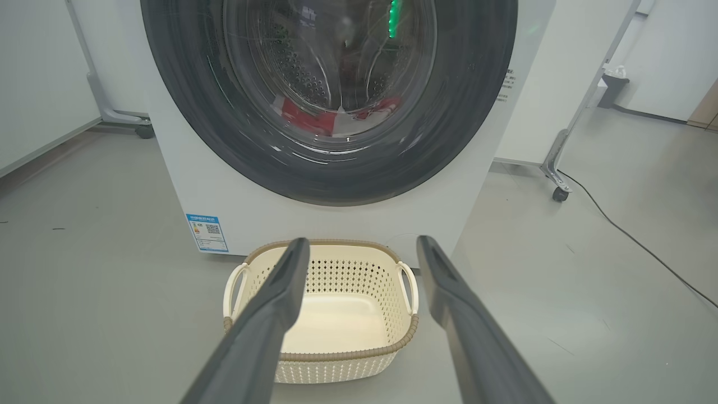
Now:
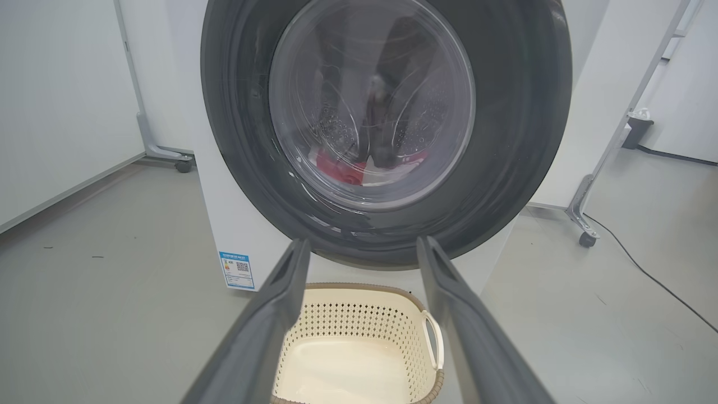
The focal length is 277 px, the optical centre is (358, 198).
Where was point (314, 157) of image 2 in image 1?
[280, 107]
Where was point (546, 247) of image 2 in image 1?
[521, 202]
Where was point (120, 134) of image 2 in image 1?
[71, 97]
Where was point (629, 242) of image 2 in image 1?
[599, 195]
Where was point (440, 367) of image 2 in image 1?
[414, 312]
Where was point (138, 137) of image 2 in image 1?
[92, 100]
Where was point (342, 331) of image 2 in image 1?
[320, 288]
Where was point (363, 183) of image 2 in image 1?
[333, 133]
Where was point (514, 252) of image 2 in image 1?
[490, 207]
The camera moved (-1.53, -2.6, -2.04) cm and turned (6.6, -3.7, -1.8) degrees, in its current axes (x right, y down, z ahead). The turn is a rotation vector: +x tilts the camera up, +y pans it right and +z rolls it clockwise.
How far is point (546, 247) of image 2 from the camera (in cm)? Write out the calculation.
Match in image 1: (521, 202)
Lens distortion: small
With the camera's turn undone = (521, 202) rotated by (-6.6, 3.7, 1.8) degrees = (547, 241)
Parallax in y = 241 - 247 = -6 px, too small to triangulate
Estimated depth ~ 93.6 cm
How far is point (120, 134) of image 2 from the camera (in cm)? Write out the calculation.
Match in image 1: (71, 97)
Lens distortion: too large to triangulate
Estimated depth ~ 96.0 cm
